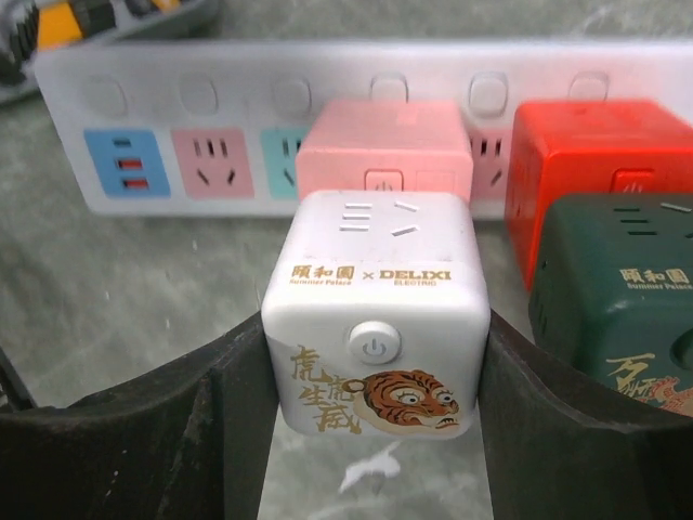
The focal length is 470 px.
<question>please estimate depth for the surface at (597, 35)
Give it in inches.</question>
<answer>9.8 in</answer>
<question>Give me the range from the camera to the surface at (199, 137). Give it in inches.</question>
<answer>8.8 in</answer>
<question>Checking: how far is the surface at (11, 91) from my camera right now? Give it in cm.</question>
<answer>28.7 cm</answer>
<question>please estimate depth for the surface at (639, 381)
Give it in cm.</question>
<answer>11.8 cm</answer>
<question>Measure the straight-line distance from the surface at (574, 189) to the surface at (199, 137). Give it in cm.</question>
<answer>16.4 cm</answer>
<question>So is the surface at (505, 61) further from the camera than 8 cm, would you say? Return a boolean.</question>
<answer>true</answer>
